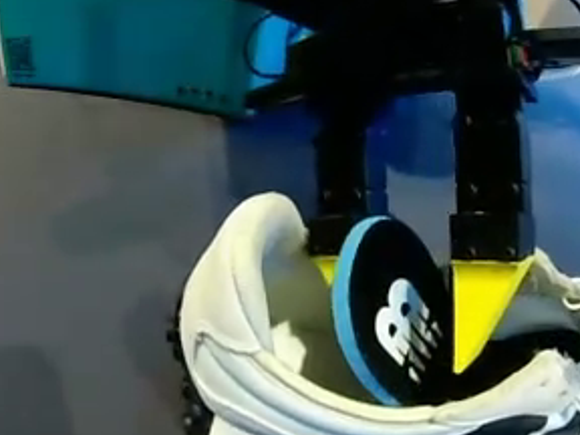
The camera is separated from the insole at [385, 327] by 12 centimetres.
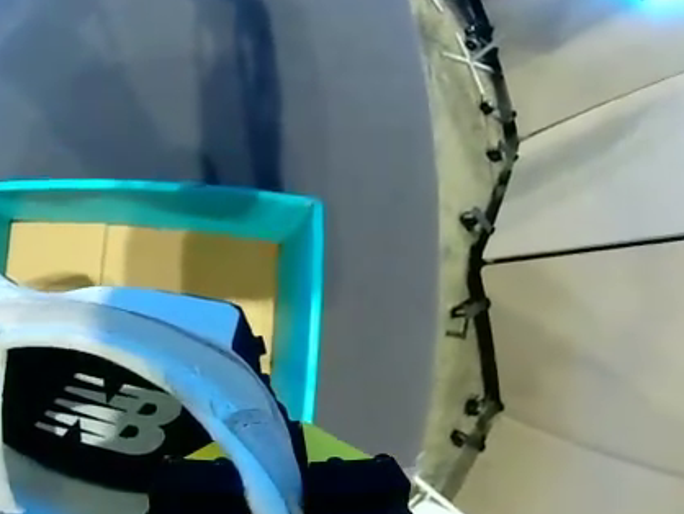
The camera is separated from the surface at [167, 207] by 29 centimetres.
